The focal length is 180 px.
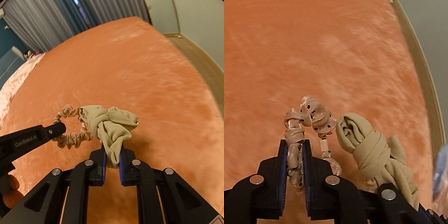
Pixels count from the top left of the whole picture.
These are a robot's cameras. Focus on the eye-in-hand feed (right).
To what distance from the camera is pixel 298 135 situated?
12.0 cm

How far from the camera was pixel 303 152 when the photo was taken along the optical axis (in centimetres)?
10.4

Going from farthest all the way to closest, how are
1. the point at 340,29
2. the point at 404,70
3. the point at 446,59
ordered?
the point at 446,59
the point at 404,70
the point at 340,29

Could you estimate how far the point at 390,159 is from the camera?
5.35 inches

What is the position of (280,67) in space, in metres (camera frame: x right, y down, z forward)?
(-0.080, -0.065, 0.249)

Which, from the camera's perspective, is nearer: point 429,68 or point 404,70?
point 404,70

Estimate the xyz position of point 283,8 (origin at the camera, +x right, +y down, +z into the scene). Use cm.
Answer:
(-9.3, -20.2, 30.0)

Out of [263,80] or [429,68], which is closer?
[263,80]

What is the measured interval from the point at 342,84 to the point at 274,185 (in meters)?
0.225

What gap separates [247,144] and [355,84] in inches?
7.47

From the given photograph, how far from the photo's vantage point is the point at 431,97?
3.995 feet

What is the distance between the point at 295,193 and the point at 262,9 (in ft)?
1.021

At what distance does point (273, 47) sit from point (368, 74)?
0.170 metres

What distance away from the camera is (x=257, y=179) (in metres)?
0.075

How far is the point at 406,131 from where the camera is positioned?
31.1 centimetres

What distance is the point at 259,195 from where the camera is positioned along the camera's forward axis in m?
0.070

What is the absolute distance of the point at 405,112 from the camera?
0.328 meters
